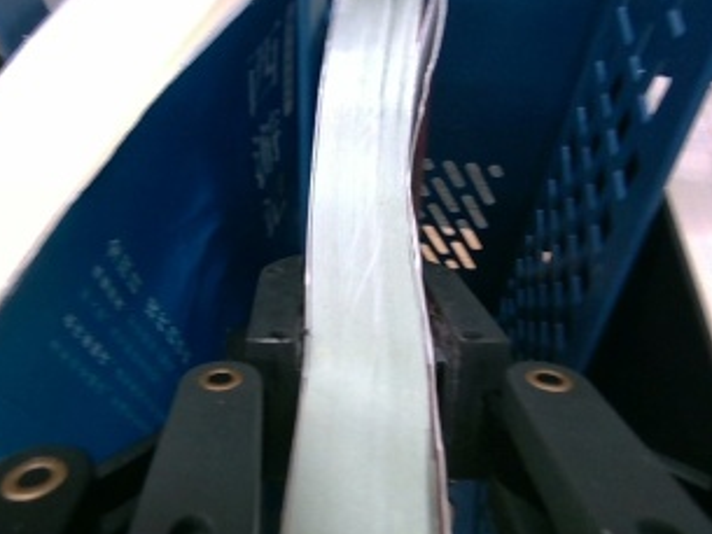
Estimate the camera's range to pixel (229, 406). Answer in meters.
Approx. 0.064 m

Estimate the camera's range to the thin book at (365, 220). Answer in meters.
Approx. 0.092 m

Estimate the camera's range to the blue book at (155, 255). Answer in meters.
Approx. 0.123 m

